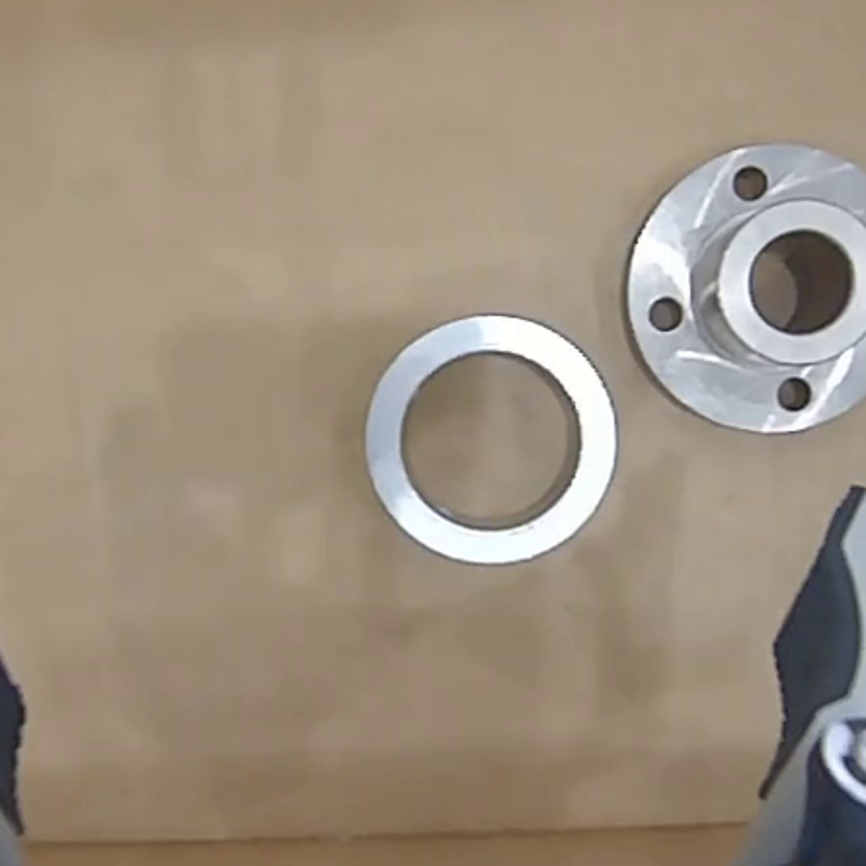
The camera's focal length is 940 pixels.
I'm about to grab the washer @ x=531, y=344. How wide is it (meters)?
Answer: The span of the washer @ x=531, y=344 from edge to edge is 0.048 metres.
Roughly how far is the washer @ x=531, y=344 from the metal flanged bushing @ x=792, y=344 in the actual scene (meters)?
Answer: Measured in 3D, the distance from the washer @ x=531, y=344 to the metal flanged bushing @ x=792, y=344 is 0.047 metres.
